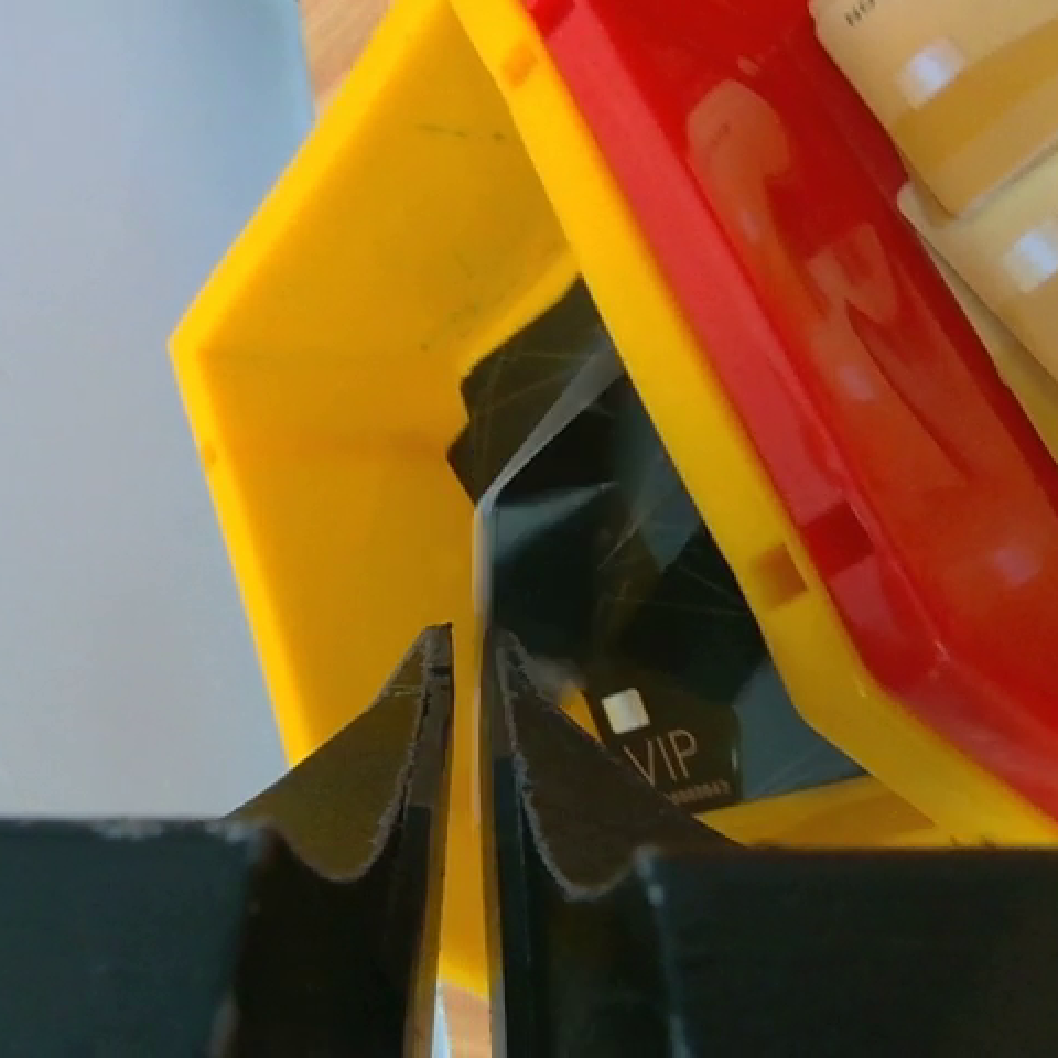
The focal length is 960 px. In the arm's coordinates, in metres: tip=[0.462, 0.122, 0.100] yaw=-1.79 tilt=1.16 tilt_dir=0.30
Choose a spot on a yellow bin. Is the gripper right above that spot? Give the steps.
Yellow bin: pixel (413, 247)
Going straight down, the gripper lands at: (733, 632)
Gap right in the picture ≈ -0.053 m
Gap up in the picture ≈ 0.083 m
Picture right, in the arm's axes = (cos(yaw), sin(yaw)) = (cos(-1.79), sin(-1.79)) = (-0.217, -0.976)
Picture up, in the arm's axes = (-sin(yaw), cos(yaw)) = (0.976, -0.217)
Move = gap right * picture right + gap up * picture up = -0.053 * (-0.217, -0.976) + 0.083 * (0.976, -0.217) = (0.093, 0.034) m
Target = tip + move = (0.462, 0.122) + (0.093, 0.034) = (0.555, 0.156) m
Length of the move = sqrt(0.093^2 + 0.034^2) = 0.099 m
Lined up (within 0.02 m)? 0.099 >= 0.02, so no
